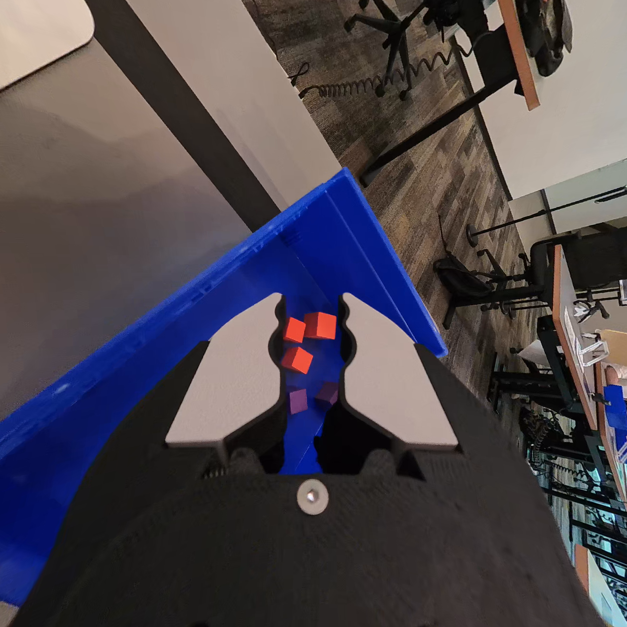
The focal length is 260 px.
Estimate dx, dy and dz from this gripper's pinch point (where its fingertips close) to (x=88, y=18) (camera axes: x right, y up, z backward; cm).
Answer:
(-16.5, 20.9, -5.0)

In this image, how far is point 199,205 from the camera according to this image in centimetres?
23.4

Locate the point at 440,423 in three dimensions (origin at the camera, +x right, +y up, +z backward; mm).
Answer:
(32, -28, -67)

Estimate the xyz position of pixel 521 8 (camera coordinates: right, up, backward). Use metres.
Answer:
(0.687, 1.008, -0.869)

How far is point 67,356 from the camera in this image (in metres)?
0.168

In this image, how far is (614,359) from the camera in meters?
1.775

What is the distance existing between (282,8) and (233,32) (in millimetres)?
1664

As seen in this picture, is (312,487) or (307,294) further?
(307,294)

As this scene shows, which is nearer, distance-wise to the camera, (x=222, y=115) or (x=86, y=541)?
(x=86, y=541)

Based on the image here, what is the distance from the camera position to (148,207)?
0.208 m

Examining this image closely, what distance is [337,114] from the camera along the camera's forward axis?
1.546 m

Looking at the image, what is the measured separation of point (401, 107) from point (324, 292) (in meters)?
2.470

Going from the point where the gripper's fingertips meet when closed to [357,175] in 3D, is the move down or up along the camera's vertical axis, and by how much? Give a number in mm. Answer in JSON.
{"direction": "up", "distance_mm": 834}

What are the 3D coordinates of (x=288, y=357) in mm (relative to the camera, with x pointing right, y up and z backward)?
(-25, -44, -262)

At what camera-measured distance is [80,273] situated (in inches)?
6.97

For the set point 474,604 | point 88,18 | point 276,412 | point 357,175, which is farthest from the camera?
point 357,175

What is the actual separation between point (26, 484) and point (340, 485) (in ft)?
0.679

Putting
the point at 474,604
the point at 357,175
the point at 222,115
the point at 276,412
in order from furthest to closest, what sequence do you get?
the point at 357,175
the point at 222,115
the point at 276,412
the point at 474,604

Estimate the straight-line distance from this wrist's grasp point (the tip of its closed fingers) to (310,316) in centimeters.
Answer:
13.7

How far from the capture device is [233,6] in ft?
0.927

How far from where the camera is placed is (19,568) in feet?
0.382

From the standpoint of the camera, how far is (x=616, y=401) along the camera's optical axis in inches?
82.70

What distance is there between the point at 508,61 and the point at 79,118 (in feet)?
4.560

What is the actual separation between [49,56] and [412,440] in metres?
0.309

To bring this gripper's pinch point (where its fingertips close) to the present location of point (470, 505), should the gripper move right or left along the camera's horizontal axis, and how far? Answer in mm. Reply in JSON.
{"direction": "right", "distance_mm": 31}

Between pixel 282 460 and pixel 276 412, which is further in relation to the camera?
pixel 282 460

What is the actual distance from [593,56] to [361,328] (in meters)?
4.469
